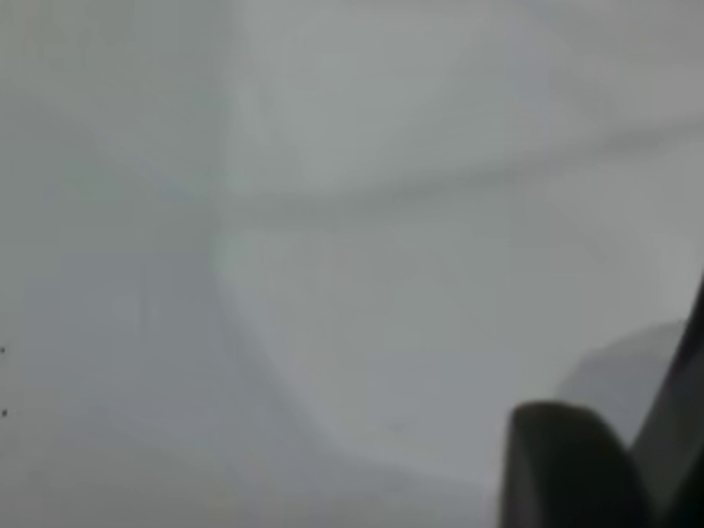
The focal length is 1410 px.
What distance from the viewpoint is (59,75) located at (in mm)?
287

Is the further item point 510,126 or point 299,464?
point 510,126

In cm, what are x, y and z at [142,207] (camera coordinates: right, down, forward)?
(-4.4, -1.2, 29.3)

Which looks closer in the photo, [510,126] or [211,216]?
[211,216]

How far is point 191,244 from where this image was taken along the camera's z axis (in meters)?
0.298

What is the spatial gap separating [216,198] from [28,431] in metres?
0.066

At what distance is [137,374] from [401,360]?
0.067 m

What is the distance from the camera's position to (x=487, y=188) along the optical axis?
1.148 ft

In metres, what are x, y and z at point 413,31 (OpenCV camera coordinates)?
(0.015, -0.057, 0.346)

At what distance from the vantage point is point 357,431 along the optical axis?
0.313 m

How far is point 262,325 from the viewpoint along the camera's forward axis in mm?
305

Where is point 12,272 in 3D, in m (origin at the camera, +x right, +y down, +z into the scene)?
(-0.066, 0.002, 0.274)

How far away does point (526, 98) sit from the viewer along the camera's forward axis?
1.198ft

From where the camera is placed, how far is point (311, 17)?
12.92 inches

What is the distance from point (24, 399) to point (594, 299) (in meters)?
0.154

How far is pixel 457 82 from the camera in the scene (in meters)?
0.352

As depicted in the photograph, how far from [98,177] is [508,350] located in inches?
4.39

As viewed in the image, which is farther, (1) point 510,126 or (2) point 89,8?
(1) point 510,126

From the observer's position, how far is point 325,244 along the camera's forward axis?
1.046 feet

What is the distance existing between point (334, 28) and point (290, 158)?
3.6cm

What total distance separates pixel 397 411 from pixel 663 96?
131 mm
